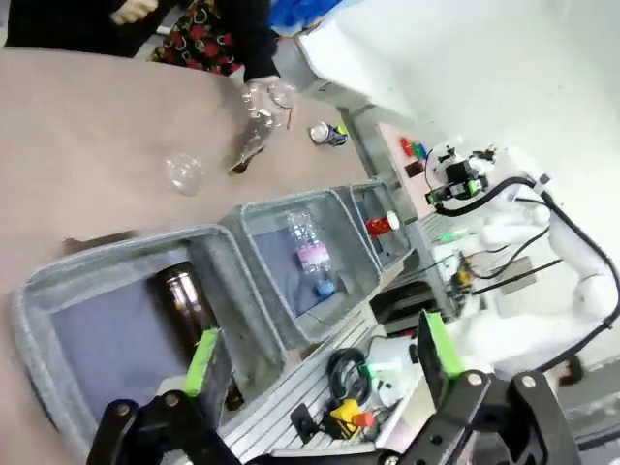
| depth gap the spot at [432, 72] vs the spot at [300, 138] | 2.26 metres. |
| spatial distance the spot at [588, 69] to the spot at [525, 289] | 2.26 metres. |
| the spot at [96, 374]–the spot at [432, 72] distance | 3.67 metres. |
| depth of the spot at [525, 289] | 3.02 metres. |
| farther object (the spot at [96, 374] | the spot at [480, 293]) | The spot at [480, 293]. |
